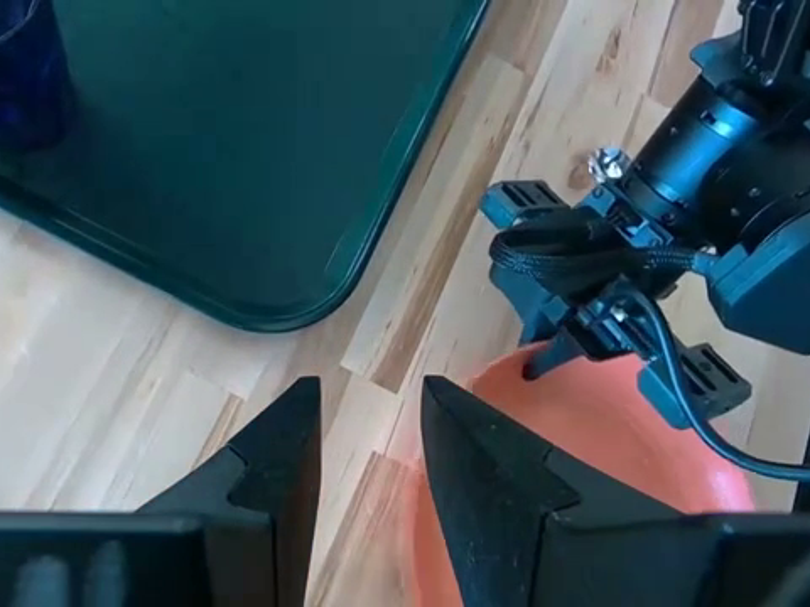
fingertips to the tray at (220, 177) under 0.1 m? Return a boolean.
False
